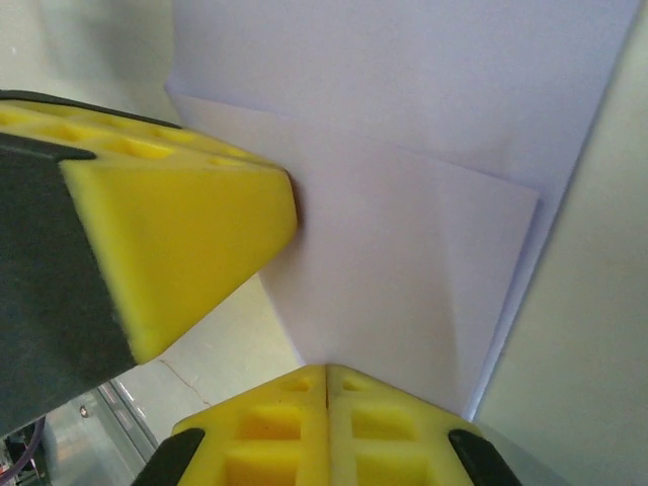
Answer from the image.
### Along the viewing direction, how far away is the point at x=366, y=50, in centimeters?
6.6

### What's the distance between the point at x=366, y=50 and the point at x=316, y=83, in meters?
0.012

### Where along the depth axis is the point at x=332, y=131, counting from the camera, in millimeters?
76

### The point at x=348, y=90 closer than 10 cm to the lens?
yes

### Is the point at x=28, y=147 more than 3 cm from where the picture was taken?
yes

